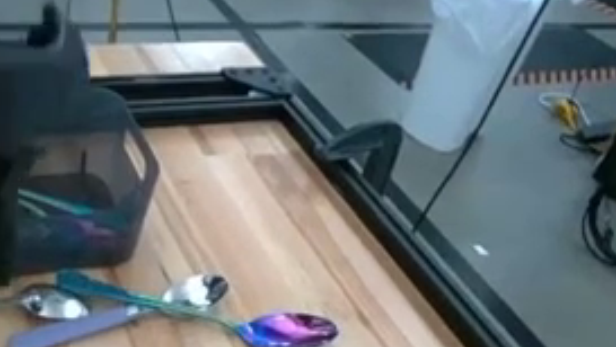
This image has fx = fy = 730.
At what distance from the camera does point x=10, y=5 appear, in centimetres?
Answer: 289.9 cm.
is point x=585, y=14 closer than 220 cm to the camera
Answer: No.
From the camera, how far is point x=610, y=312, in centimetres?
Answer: 219.8 cm.
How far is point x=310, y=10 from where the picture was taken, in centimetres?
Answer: 367.1 cm.
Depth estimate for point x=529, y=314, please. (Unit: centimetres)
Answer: 209.6 cm.
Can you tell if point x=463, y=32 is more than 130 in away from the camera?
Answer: No.
